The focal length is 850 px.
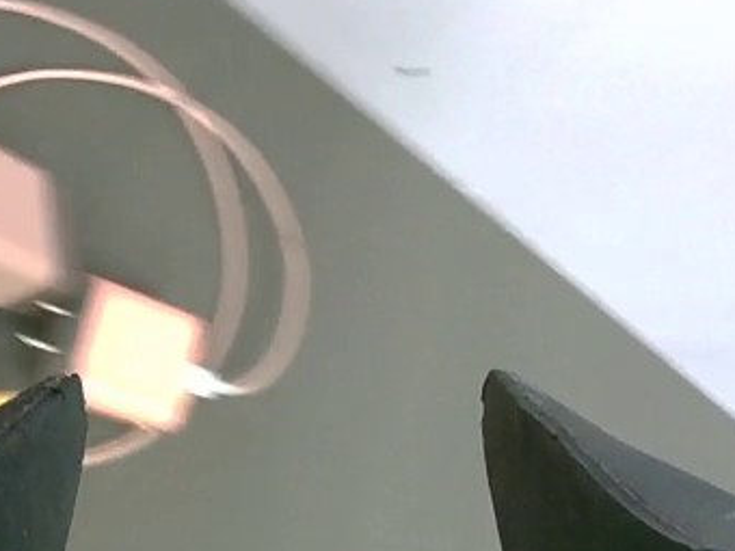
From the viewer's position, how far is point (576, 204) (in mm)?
446

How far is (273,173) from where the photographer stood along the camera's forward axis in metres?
0.352

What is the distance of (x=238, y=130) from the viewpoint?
1.120 feet

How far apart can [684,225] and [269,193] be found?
218 millimetres

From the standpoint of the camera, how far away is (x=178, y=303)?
31.2 cm

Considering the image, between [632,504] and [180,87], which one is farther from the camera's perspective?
[180,87]

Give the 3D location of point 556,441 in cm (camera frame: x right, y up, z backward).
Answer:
(2.4, -2.1, -11.2)

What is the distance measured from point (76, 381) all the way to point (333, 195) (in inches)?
9.51

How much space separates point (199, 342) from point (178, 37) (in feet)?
0.391

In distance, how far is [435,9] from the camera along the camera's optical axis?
0.340 metres

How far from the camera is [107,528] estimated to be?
28.0 centimetres

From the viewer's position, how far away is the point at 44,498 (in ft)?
0.393

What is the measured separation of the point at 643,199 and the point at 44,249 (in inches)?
11.77

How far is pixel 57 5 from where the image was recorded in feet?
0.948

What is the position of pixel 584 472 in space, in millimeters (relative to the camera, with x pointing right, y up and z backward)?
(25, -23, -101)

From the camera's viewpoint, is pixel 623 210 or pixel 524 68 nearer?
pixel 524 68

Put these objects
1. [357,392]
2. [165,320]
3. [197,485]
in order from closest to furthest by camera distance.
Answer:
[165,320], [197,485], [357,392]

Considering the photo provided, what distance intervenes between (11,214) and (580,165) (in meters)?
0.274

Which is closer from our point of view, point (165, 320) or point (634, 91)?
point (165, 320)

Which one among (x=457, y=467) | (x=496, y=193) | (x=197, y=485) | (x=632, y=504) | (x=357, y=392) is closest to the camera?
(x=632, y=504)

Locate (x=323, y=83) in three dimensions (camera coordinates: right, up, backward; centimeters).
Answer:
(-2.1, 8.6, -37.9)

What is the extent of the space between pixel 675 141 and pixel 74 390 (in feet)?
1.024

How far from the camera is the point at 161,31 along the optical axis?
12.59 inches
